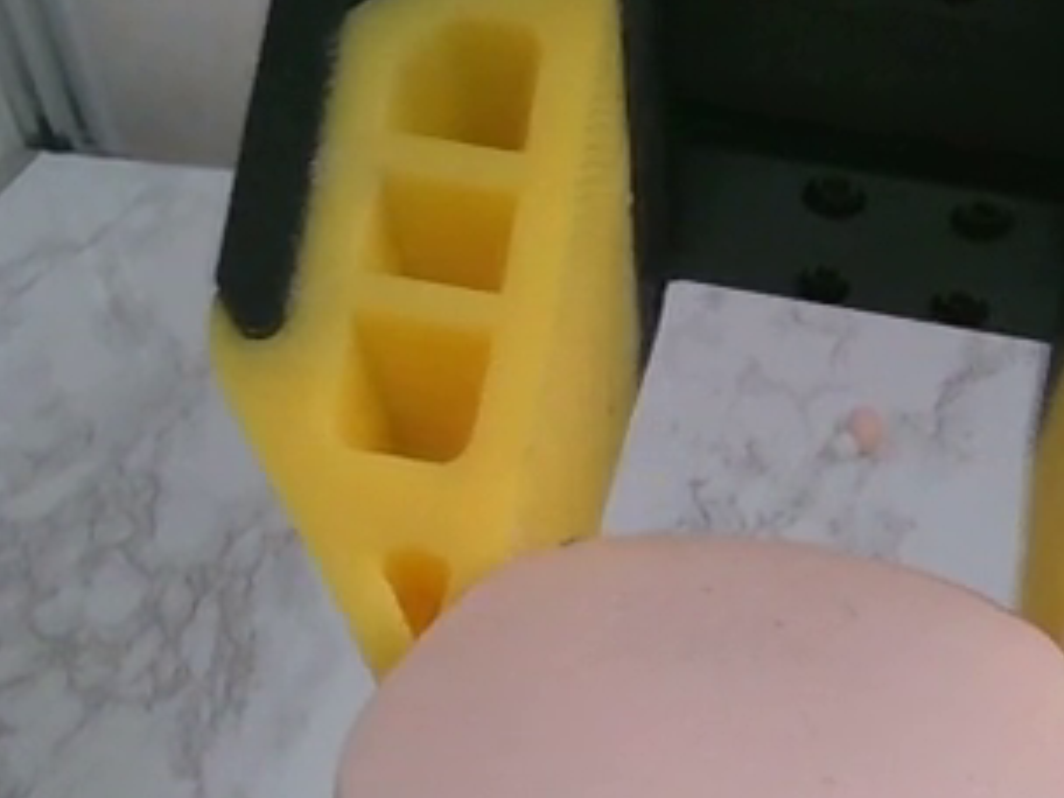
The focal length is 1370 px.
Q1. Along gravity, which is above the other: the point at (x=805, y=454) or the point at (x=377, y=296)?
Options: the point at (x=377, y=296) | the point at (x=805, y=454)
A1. the point at (x=377, y=296)

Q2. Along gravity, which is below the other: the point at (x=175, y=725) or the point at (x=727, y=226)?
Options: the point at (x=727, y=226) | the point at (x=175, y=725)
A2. the point at (x=175, y=725)

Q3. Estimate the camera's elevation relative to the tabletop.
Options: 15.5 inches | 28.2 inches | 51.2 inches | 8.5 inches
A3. 15.5 inches

